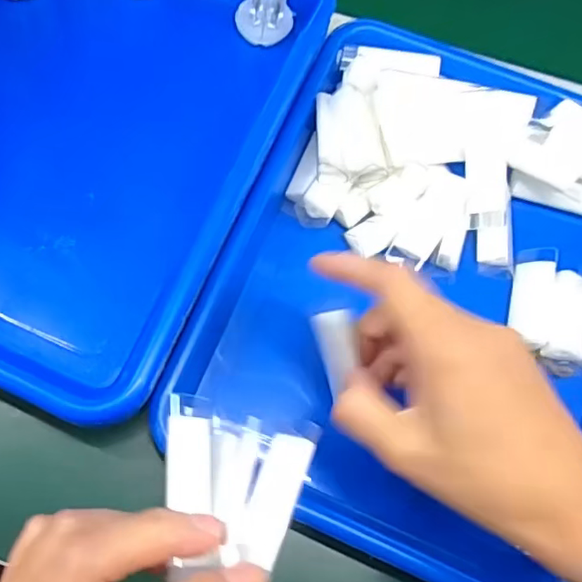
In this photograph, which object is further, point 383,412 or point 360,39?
point 360,39

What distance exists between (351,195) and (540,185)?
122 millimetres

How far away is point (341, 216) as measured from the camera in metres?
0.368

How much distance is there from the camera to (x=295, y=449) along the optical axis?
0.734 ft

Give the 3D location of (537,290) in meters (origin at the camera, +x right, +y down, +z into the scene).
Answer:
(0.145, 0.002, 0.370)

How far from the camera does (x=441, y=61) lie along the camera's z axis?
0.404 meters

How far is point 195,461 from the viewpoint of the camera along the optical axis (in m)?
0.211

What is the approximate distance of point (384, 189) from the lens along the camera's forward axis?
1.230 ft

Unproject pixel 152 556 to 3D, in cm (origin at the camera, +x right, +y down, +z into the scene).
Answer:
(-4.5, 8.6, 16.9)

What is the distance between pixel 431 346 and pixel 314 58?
8.98 inches

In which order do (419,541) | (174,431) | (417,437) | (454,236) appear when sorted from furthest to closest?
(454,236), (419,541), (417,437), (174,431)

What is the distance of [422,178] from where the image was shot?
376 mm

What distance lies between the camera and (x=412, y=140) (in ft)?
1.259

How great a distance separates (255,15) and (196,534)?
32.7 centimetres

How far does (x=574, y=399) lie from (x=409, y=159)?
17.6 cm

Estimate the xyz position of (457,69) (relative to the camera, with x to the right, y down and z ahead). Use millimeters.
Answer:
(106, -146, 406)

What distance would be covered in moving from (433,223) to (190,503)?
24.1 cm

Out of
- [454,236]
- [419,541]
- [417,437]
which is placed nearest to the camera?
[417,437]

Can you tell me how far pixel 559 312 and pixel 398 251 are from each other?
0.100 meters

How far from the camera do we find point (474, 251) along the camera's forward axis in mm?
381

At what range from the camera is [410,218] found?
14.56 inches

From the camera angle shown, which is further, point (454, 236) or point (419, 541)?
point (454, 236)
